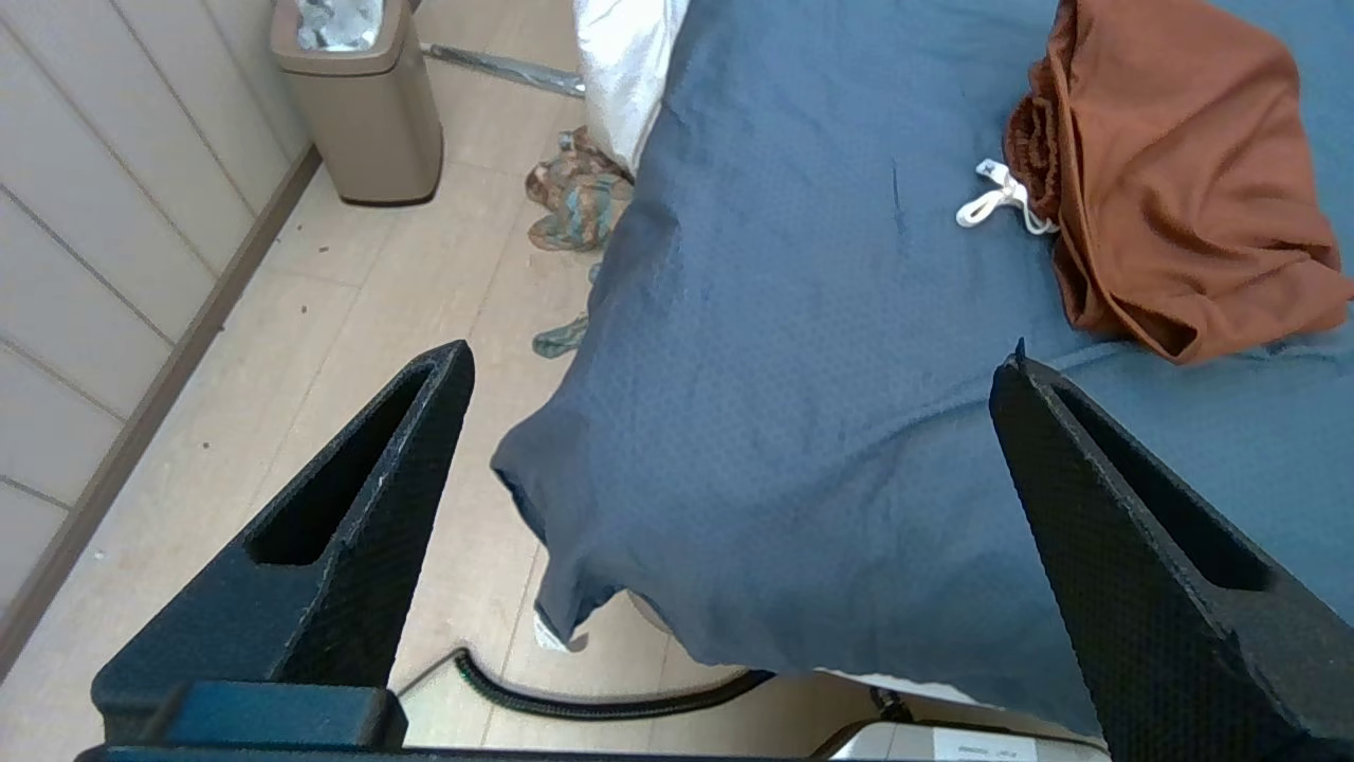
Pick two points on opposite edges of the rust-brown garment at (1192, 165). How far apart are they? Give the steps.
True size ≈ 19.4 cm
Endpoints: (1030, 208), (1305, 136)
Apparent size = √((1305 − 1030)² + (208 − 136)²) = 284 px
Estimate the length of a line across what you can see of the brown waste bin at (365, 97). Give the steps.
True size ≈ 18.5 cm
Endpoints: (300, 114), (429, 81)
Apparent size = √((429 − 300)² + (114 − 81)²) = 133 px
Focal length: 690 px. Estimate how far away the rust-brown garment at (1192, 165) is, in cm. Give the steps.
Distance from the camera = focal length × true size / apparent size = 690 × 19.4 / 284 = 47.1 cm
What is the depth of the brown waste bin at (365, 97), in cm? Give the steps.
Distance from the camera = focal length × true size / apparent size = 690 × 18.5 / 133 = 96.0 cm
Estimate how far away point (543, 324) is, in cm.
108.0
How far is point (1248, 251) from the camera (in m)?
0.43
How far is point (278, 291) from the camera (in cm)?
96.8
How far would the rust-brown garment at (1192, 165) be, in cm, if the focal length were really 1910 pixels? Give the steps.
Distance from the camera = focal length × true size / apparent size = 1910 × 19.4 / 284 = 130.5 cm
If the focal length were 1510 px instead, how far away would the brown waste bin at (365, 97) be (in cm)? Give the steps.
Distance from the camera = focal length × true size / apparent size = 1510 × 18.5 / 133 = 210.0 cm
